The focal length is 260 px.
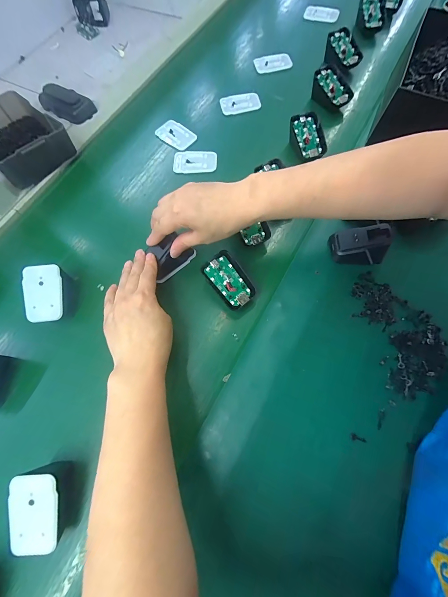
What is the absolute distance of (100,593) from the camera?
0.495 ft

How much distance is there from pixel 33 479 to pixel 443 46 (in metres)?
0.713

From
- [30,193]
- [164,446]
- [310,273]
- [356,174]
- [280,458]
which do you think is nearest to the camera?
[164,446]

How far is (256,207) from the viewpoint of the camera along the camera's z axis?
0.256 metres

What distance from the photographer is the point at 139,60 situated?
1.695ft

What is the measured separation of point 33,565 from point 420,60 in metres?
0.765

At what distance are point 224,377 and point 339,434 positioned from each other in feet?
0.447

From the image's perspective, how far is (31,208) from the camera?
41.7cm

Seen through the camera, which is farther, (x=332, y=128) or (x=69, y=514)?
(x=332, y=128)

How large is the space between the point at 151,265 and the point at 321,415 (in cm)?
26.1

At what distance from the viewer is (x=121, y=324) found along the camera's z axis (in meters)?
0.259

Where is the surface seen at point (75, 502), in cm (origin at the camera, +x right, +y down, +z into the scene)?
(-15.8, 21.7, 27.4)

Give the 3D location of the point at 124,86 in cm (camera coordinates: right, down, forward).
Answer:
(-19.1, -40.5, 49.3)

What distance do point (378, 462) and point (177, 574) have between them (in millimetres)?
211

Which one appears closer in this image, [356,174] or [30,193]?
[356,174]

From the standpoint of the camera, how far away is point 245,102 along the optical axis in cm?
45.8

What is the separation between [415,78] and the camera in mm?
357

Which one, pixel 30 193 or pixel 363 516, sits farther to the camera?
pixel 30 193

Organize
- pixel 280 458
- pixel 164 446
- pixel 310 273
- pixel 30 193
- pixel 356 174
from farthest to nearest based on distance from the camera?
1. pixel 30 193
2. pixel 310 273
3. pixel 280 458
4. pixel 356 174
5. pixel 164 446

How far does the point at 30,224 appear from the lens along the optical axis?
1.394 feet

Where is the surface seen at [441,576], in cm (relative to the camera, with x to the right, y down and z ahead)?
(13.5, 17.2, 15.9)

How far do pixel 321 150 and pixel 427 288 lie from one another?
247 mm

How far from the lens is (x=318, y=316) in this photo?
0.320 m
